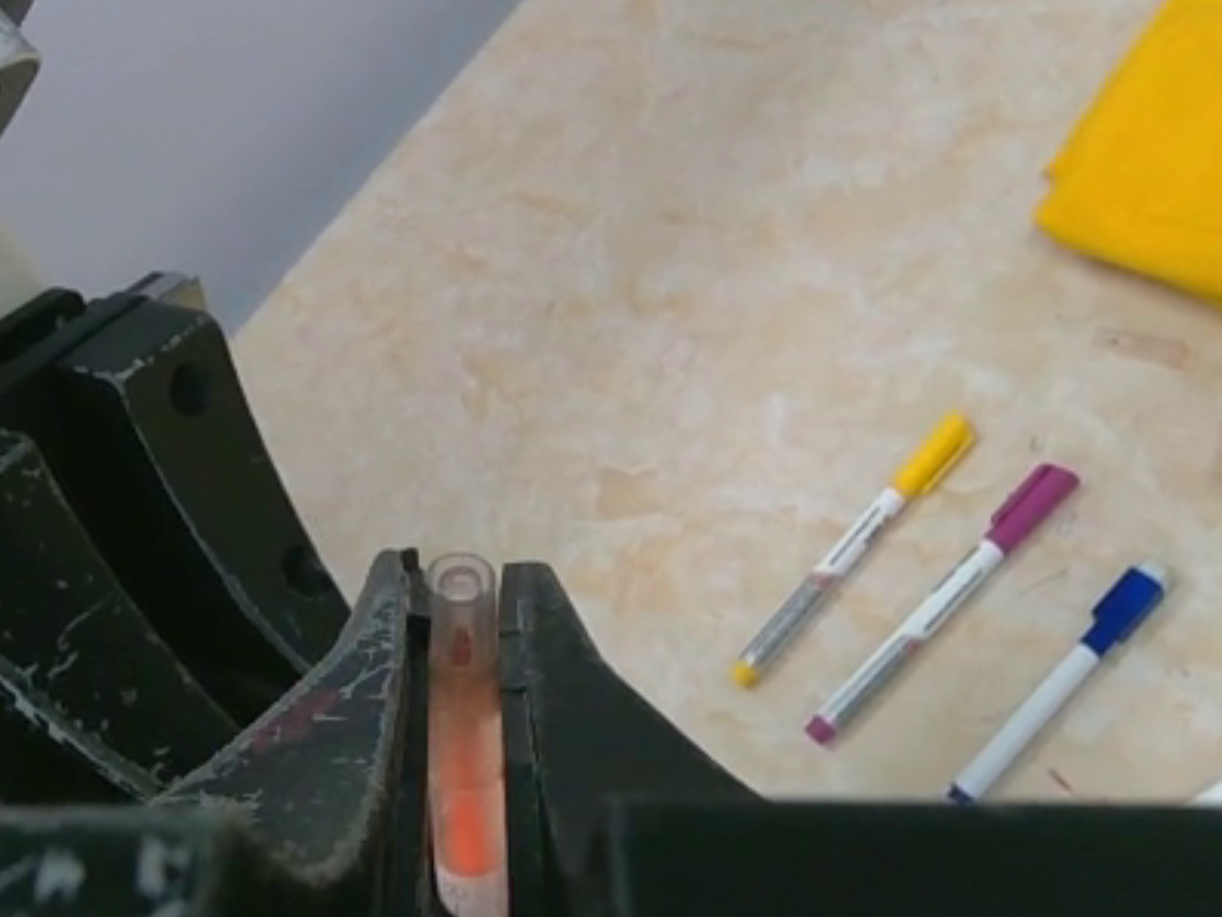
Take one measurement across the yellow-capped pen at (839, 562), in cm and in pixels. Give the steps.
True size ≈ 13.9 cm
Edge pixels: (734, 679), (965, 423)
Size in pixels = √((965 − 734)² + (679 − 423)²) = 345 px
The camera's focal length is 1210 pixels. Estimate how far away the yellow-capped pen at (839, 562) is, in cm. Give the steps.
Depth = focal length × true size / size in pixels = 1210 × 13.9 / 345 = 48.8 cm
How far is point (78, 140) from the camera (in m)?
0.72
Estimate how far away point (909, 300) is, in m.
0.54
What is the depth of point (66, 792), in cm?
15.5
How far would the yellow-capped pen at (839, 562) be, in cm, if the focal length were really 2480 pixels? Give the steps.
Depth = focal length × true size / size in pixels = 2480 × 13.9 / 345 = 99.9 cm
